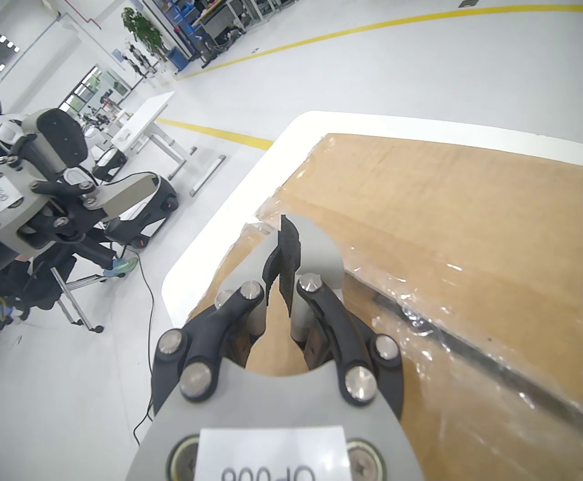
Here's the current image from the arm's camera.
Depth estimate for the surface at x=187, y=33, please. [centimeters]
Maybe 424 cm.
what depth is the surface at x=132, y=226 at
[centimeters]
It's roughly 181 cm from the lens.
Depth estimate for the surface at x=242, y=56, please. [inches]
Depth: 127 in.
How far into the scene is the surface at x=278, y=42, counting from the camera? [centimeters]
About 277 cm from the camera.
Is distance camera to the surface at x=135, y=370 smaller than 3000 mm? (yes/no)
yes
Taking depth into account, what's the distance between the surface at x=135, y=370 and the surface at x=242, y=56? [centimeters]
Somewhere around 406 cm.
